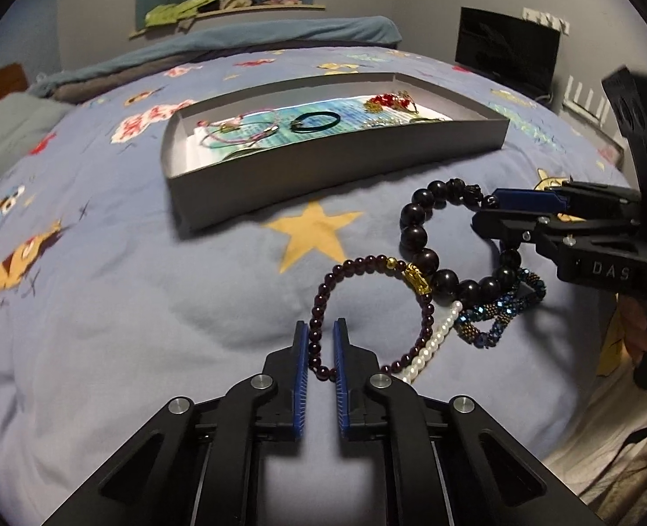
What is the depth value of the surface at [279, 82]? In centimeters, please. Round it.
26
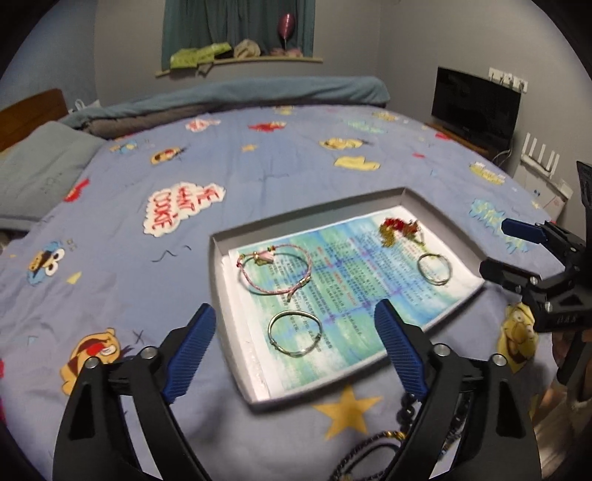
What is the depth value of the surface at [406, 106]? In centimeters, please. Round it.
170
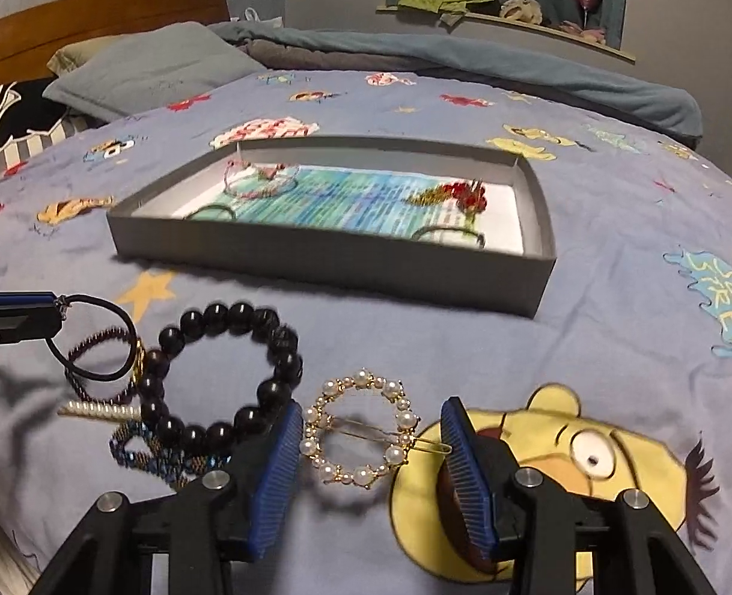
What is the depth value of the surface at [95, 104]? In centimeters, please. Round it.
66
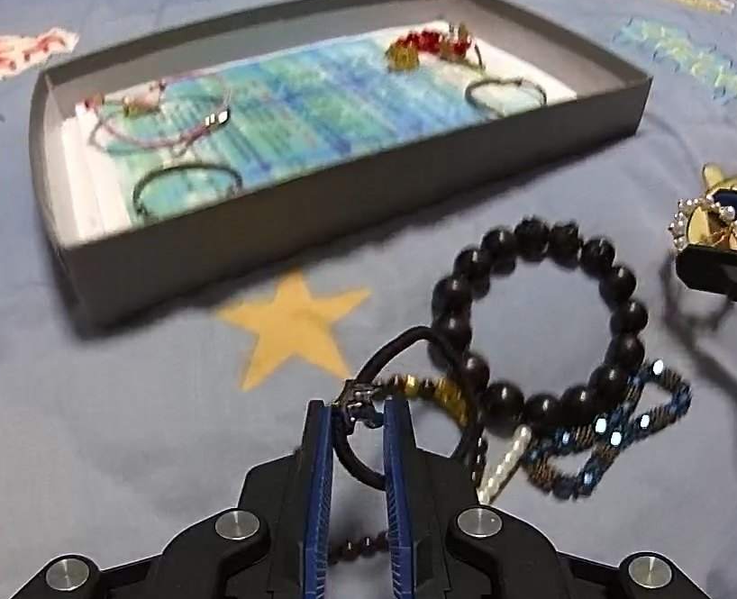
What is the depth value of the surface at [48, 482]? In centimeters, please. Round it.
14
